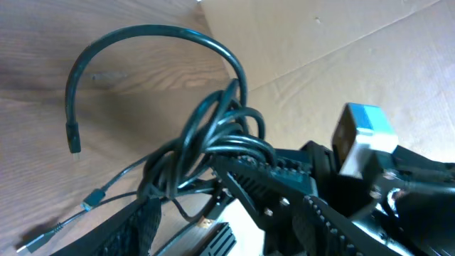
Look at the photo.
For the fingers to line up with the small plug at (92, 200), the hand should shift 22 cm left.
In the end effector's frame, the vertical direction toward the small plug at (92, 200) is down.
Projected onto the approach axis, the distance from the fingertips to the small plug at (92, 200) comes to 21 cm.
